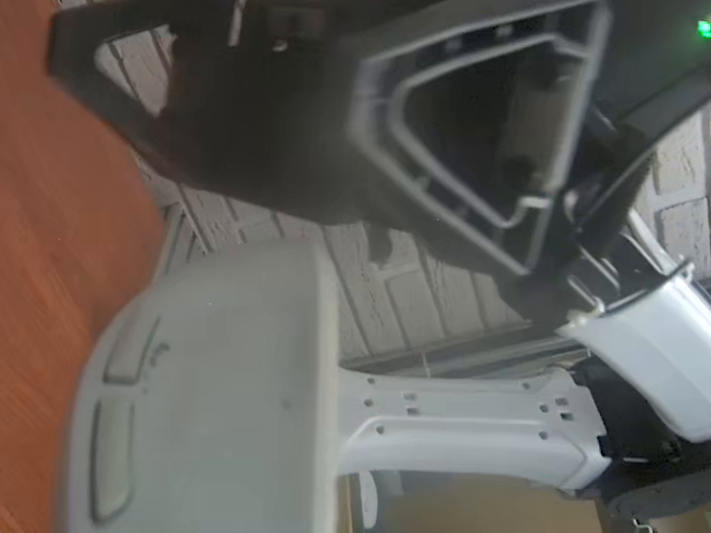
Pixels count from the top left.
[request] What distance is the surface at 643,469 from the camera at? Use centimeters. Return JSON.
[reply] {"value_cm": 48.8}
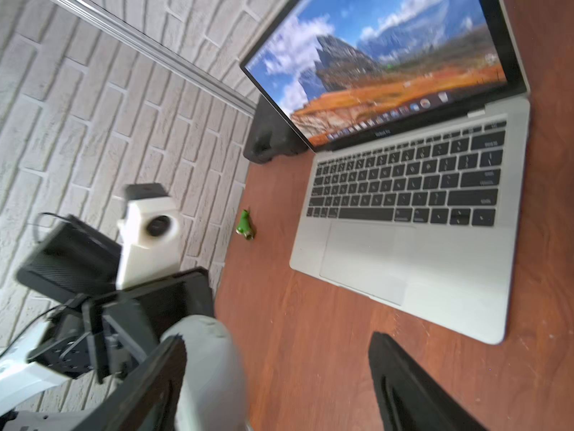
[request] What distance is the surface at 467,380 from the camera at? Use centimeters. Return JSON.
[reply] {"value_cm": 21.9}
